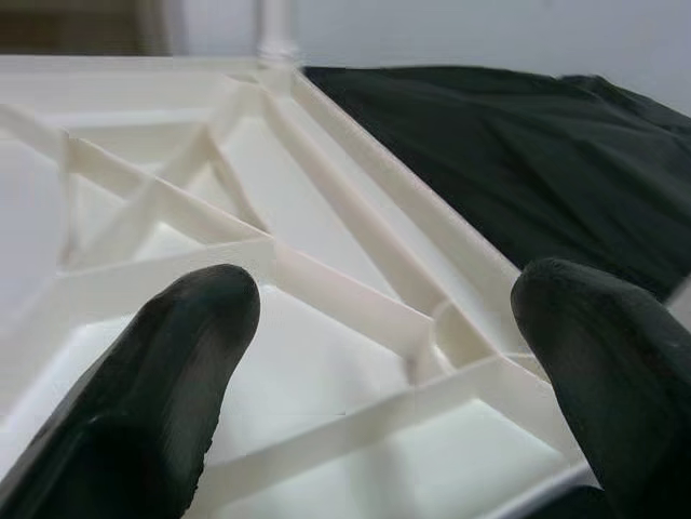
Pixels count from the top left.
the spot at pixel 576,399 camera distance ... 78 millimeters
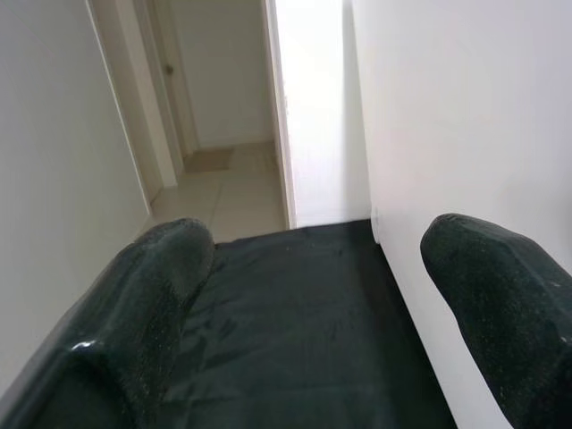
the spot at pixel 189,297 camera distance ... 82 millimeters
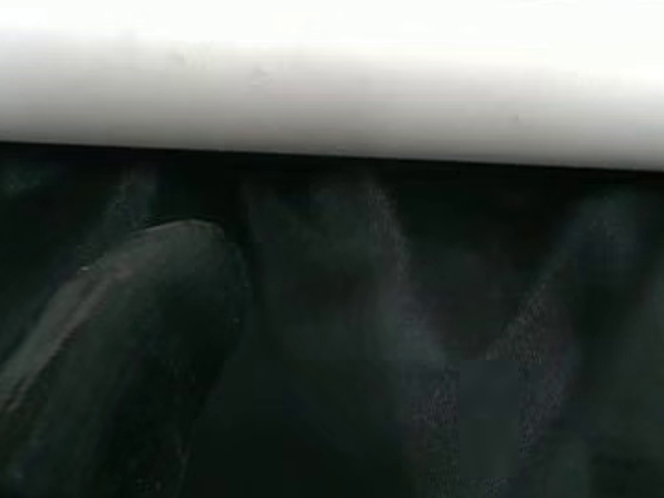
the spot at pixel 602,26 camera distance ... 115 millimeters
